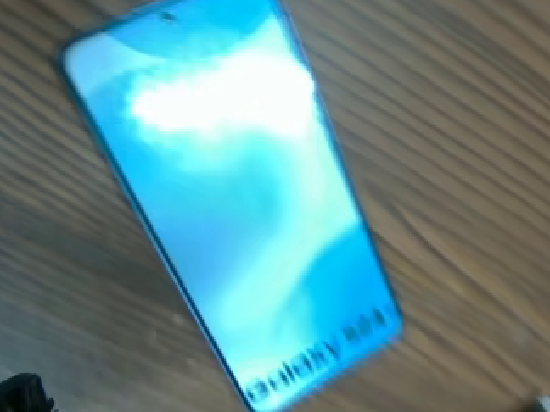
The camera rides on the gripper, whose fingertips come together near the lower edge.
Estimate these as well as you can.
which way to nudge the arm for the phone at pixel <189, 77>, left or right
left
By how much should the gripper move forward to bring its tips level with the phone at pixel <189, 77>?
11.3 centimetres
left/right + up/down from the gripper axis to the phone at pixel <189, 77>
left by 4.3 centimetres and up by 3.2 centimetres
